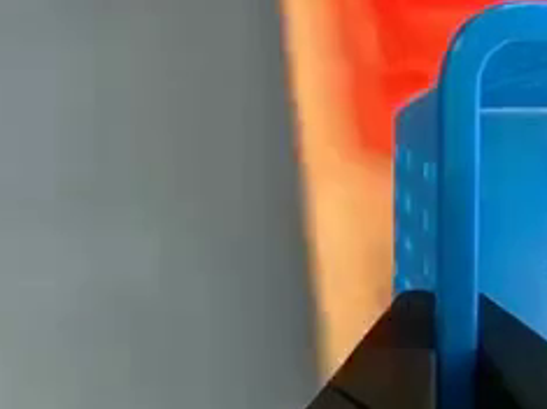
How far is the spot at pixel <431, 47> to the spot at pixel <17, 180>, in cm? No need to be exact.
17
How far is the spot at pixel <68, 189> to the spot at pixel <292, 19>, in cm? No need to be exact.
11
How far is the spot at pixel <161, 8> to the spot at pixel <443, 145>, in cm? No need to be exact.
27
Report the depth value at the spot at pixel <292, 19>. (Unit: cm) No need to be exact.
30
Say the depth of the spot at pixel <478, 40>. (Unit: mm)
79
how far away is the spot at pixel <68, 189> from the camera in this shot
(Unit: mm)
317
